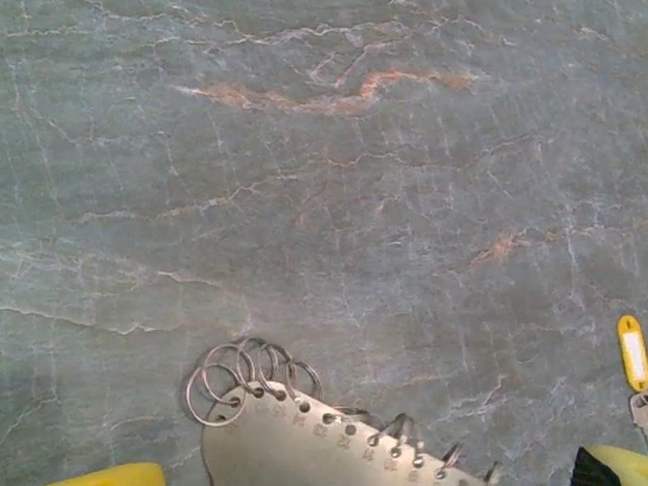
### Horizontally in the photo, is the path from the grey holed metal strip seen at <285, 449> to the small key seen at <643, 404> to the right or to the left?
Right.

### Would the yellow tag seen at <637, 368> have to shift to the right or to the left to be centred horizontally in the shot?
Left.

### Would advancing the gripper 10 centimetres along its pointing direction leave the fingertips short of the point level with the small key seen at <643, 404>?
Yes.

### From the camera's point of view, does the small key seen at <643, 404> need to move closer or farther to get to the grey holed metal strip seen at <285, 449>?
Closer.

